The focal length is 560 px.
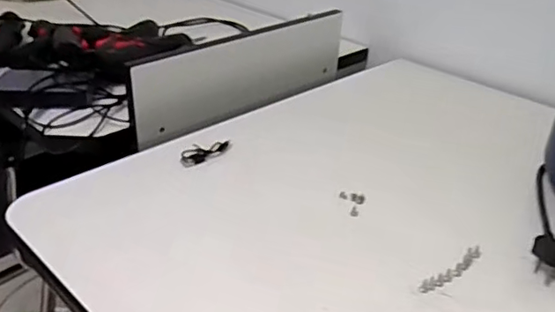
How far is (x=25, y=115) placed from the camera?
0.721 metres

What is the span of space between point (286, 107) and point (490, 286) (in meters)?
0.380

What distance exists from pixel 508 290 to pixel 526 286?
18mm

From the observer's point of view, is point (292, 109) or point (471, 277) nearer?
point (471, 277)

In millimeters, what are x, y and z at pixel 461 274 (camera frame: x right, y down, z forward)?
(162, 105, 499)

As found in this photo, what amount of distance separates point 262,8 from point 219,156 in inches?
42.22

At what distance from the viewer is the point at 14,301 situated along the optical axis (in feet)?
4.285

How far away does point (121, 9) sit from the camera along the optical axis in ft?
3.790

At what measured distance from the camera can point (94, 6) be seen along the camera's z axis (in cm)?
112.6

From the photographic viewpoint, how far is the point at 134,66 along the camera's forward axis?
68.1 cm

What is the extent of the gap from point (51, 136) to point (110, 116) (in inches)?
3.02

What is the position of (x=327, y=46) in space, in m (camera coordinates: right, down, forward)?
(0.081, -0.179, 0.920)

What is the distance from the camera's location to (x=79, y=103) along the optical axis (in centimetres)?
75.6

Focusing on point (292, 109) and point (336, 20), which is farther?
point (336, 20)

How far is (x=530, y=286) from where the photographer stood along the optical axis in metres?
0.488

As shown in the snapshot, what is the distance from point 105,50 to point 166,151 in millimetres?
277

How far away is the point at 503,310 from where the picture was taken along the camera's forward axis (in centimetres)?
46.2

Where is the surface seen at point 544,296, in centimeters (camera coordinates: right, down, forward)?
(22.5, 11.8, 47.6)

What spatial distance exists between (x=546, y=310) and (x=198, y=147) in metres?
0.398

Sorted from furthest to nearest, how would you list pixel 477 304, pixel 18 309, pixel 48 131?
pixel 18 309
pixel 48 131
pixel 477 304

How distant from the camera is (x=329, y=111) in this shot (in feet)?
2.556

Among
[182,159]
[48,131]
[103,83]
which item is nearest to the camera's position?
[182,159]

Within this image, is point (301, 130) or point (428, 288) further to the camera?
point (301, 130)
